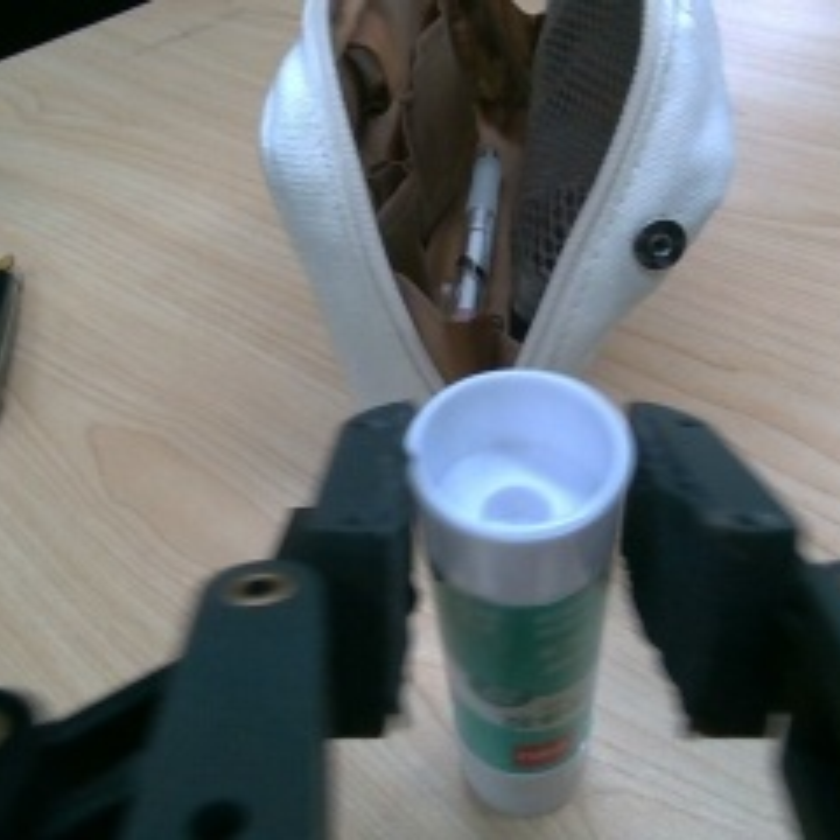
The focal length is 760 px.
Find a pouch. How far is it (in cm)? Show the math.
Position in the image: (323, 222)
Opposite edges: (278, 203), (715, 203)
Span in the image = 715 - 278 = 437 px
Real span ~ 8.4 cm
Distance from the camera = focal length * real span / span in the image = 760 * 8.4 / 437 = 14.6 cm
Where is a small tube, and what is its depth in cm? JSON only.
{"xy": [523, 593], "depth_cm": 8.3}
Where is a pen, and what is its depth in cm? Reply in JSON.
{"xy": [477, 225], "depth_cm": 27.1}
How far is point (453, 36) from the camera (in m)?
0.300
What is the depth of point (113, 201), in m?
0.325
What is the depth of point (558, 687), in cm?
9.6
